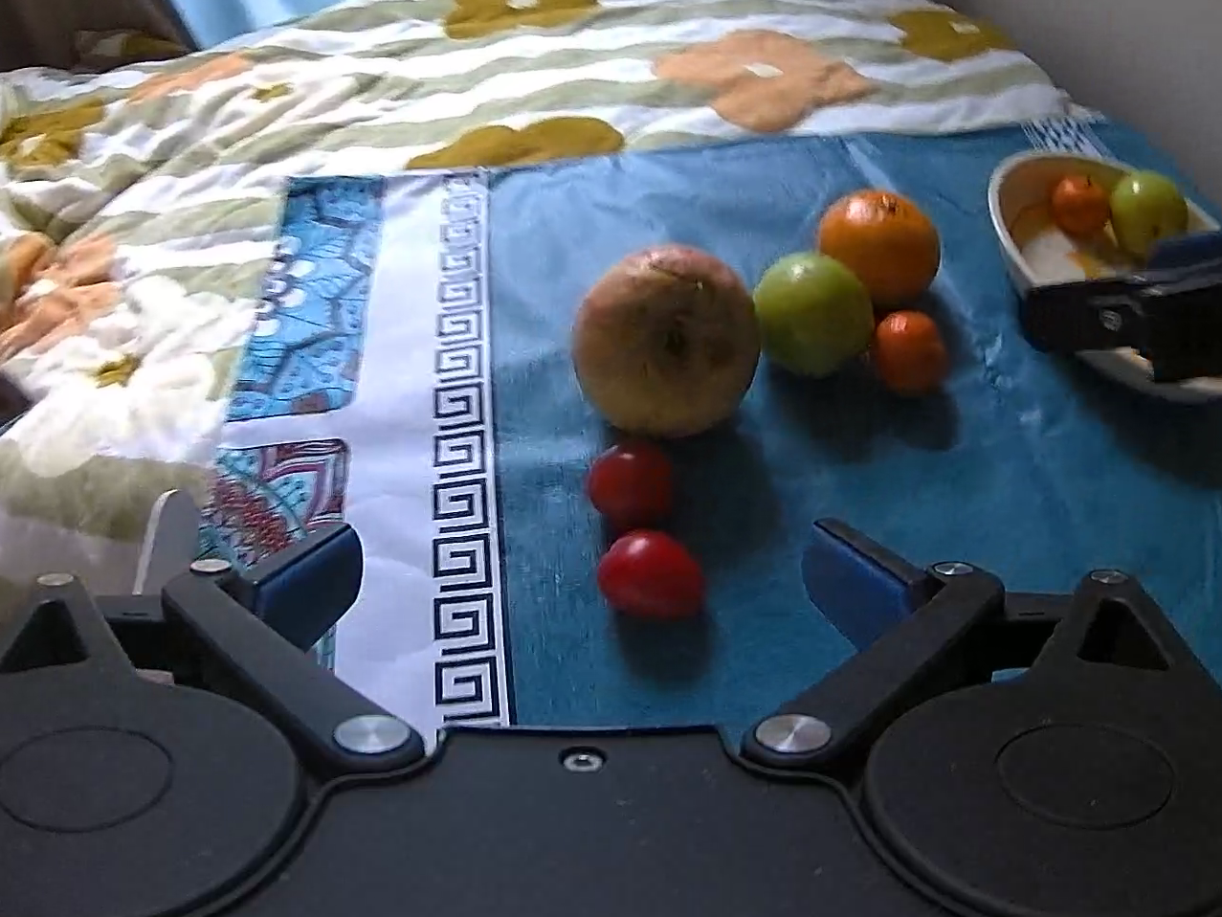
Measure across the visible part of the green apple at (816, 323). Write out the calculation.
Actual size ≈ 5.2 cm
Edges: (804, 253), (825, 375)
Apparent size = sqrt((825 - 804)^2 + (375 - 253)^2) = 124 px
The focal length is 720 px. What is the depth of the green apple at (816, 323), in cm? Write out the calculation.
Distance = focal length * actual size / apparent size = 720 * 5.2 / 124 = 30.2 cm
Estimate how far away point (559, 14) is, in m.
1.062
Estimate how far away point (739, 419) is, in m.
0.294
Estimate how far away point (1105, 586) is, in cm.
8.1
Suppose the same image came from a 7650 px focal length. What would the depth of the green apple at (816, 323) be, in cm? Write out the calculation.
Distance = focal length * actual size / apparent size = 7650 * 5.2 / 124 = 320.8 cm
